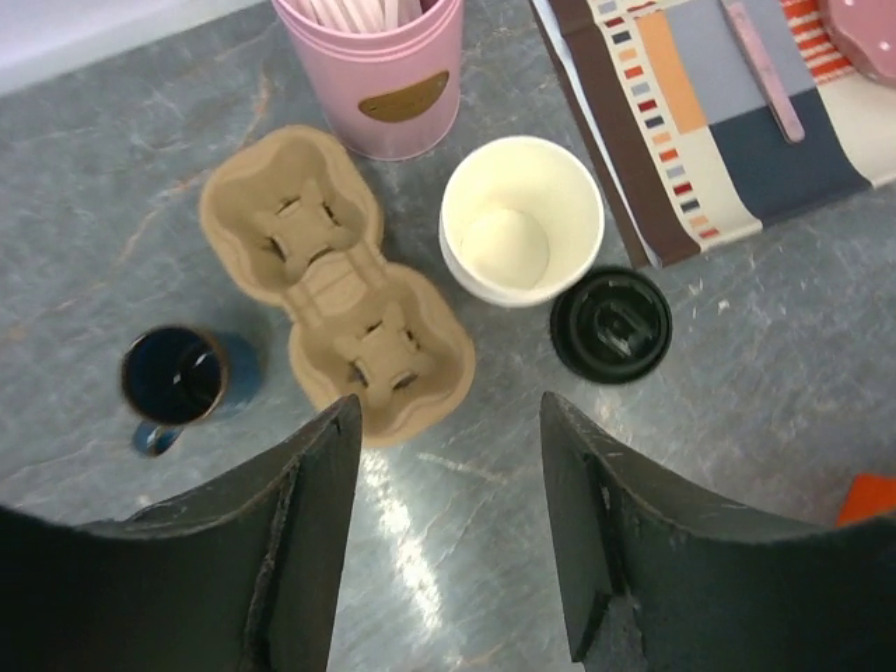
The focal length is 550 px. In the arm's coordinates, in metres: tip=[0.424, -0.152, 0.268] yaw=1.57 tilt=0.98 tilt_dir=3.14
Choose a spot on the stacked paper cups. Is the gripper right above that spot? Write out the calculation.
Stacked paper cups: at (522, 224)
Where the gripper would land: (451, 400)
Error right in the picture ≈ 0.051 m
Error up in the picture ≈ 0.125 m
Picture right, in the arm's axes = (cos(yaw), sin(yaw)) = (cos(1.57), sin(1.57)) = (0.001, 1.000)
Picture up, in the arm's axes = (-sin(yaw), cos(yaw)) = (-1.000, 0.001)
Move = error right · picture right + error up · picture up = 0.051 · (0.001, 1.000) + 0.125 · (-1.000, 0.001) = (-0.125, 0.051) m
Target = tip + move = (0.424, -0.152) + (-0.125, 0.051) = (0.299, -0.101) m
Distance to move = √((-0.125)² + 0.051²) = 0.135 m
Lined up (within 0.02 m)? 0.135 ≥ 0.02, so no
